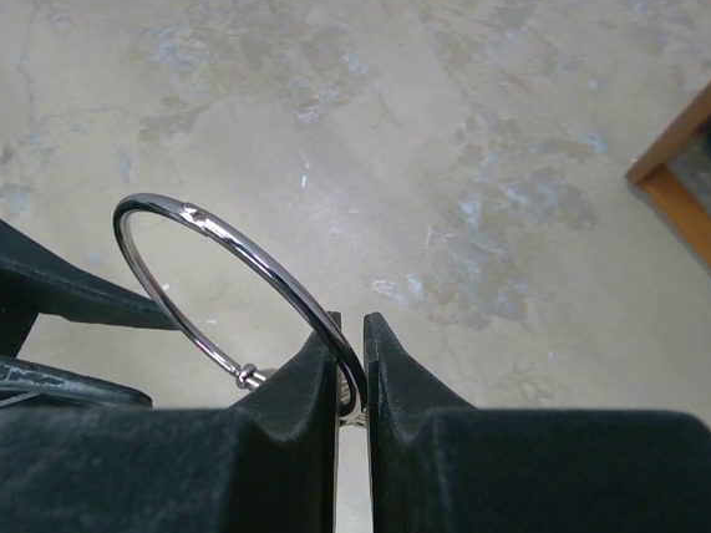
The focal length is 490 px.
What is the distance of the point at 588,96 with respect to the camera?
367mm

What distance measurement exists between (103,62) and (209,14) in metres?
0.118

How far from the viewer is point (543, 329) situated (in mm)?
351

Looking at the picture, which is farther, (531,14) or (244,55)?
(244,55)

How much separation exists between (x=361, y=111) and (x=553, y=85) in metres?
0.151

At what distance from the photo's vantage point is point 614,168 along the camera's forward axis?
355 mm

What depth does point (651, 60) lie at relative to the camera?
360mm

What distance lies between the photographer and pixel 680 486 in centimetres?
3.1

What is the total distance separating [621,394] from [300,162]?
0.300 meters

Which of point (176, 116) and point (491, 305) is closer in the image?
point (491, 305)

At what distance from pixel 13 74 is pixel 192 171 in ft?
0.811

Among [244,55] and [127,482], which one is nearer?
[127,482]

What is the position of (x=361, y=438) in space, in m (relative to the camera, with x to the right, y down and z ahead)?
(0.005, 0.130, 0.368)

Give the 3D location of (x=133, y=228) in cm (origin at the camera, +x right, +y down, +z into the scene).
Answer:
(-20.1, -3.4, 44.1)

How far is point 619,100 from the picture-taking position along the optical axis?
0.361 m

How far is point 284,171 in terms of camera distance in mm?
415

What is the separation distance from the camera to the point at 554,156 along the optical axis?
0.366m

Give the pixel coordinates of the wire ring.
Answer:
(262, 267)
